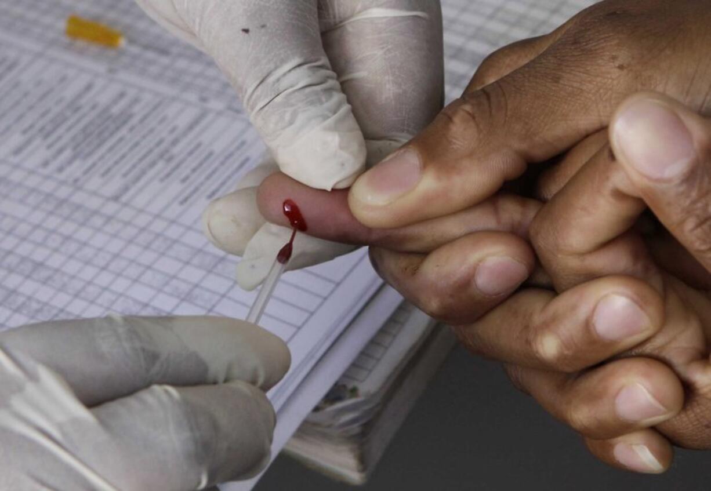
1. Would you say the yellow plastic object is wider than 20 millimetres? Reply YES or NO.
NO
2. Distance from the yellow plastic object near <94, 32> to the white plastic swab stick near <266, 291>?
181 millimetres
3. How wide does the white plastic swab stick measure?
3 millimetres
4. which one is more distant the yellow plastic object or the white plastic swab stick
the yellow plastic object
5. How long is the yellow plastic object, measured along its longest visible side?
21 millimetres
